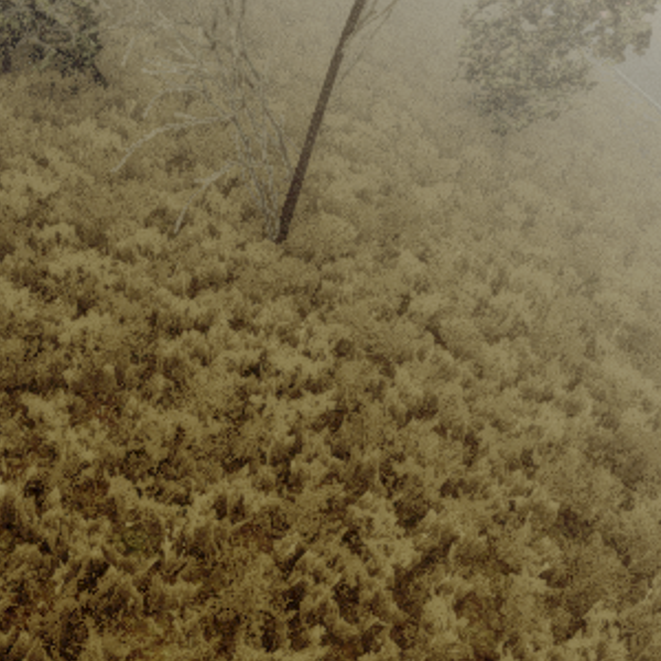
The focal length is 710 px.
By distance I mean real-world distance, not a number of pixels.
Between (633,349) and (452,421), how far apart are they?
166 inches

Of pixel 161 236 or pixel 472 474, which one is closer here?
pixel 472 474

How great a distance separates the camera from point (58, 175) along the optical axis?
931 centimetres

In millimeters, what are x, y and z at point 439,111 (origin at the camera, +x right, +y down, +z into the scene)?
(2472, -4982, 15709)

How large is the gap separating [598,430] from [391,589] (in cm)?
407

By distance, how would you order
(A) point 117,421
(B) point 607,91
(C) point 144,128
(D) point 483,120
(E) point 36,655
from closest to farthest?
(E) point 36,655 → (A) point 117,421 → (C) point 144,128 → (D) point 483,120 → (B) point 607,91

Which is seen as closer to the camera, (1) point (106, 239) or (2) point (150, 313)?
(2) point (150, 313)

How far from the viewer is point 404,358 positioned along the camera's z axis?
8.79 metres

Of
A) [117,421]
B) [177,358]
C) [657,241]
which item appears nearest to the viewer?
[117,421]

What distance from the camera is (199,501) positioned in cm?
573

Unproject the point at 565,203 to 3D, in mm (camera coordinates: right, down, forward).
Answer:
(4413, -2403, 13095)

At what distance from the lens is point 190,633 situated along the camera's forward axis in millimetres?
5352

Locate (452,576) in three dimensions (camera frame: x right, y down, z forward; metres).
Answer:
(1.09, 2.18, 6.37)

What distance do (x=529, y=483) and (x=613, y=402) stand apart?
2456mm

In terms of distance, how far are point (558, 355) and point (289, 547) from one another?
15.7ft

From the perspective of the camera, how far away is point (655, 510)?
23.6 feet

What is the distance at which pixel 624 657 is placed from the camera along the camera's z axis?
636cm

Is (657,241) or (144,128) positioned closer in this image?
(144,128)

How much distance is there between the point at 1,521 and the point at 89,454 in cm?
81

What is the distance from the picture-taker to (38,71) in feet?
34.5

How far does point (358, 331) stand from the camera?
27.6ft

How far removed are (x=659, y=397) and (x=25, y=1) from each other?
10.5m

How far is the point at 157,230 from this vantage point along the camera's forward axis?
29.0ft
